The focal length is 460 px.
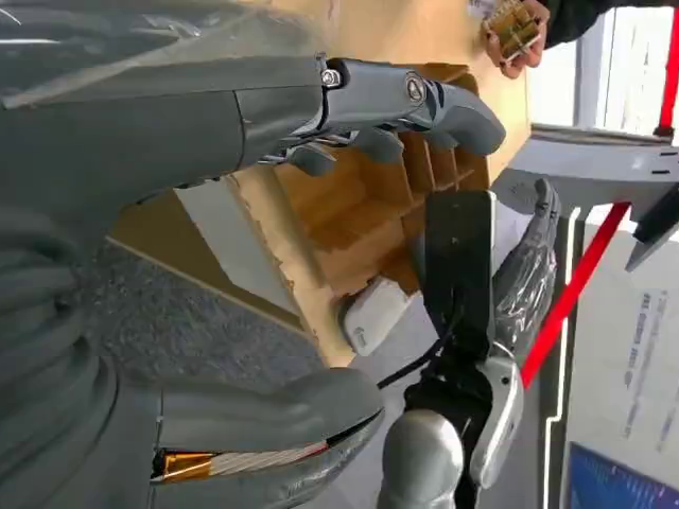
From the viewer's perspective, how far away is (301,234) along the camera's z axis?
0.44m

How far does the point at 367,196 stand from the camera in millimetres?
452

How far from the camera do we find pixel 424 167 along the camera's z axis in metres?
0.40

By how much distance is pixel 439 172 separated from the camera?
419mm
